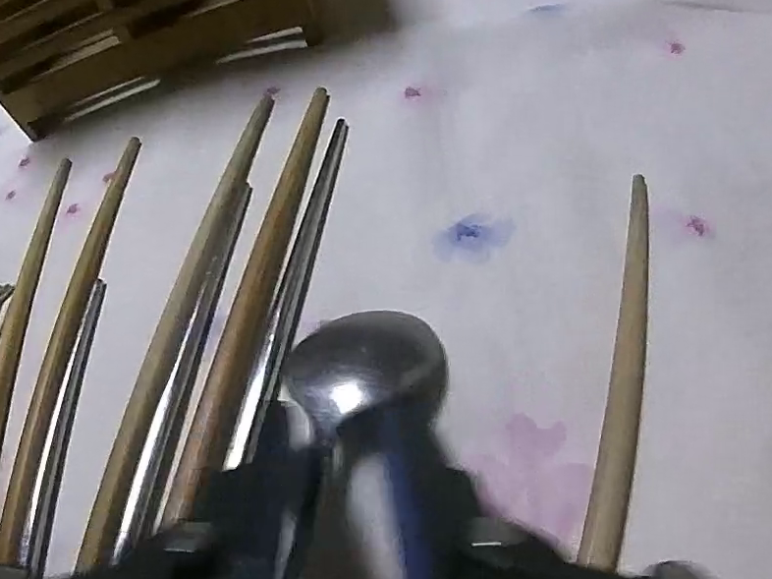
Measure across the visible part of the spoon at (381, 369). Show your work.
Physical span ≈ 3.7 cm
Opposite edges: (281, 381), (447, 362)
Apparent span = √((447 - 281)² + (381 - 362)²) = 167 px
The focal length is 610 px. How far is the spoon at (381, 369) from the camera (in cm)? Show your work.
Depth = focal length · physical span / apparent span = 610 · 3.7 / 167 = 13.5 cm
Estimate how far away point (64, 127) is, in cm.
24.4
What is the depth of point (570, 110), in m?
0.167
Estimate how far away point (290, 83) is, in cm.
21.3
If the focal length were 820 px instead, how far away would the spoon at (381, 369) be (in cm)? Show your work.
Depth = focal length · physical span / apparent span = 820 · 3.7 / 167 = 18.2 cm
